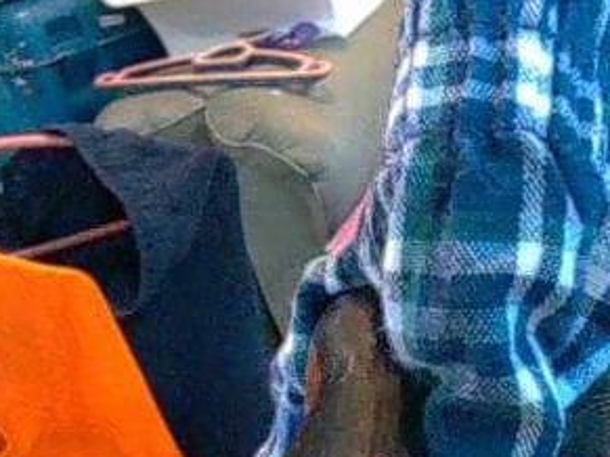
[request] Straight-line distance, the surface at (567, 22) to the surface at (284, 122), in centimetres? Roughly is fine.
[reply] 97 centimetres
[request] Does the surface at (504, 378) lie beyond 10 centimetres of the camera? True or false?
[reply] false
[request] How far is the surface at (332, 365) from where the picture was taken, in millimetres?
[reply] 75 millimetres
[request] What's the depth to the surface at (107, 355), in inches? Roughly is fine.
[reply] 22 inches
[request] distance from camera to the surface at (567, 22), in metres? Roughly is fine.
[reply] 0.07 metres
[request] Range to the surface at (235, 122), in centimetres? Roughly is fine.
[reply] 107 centimetres
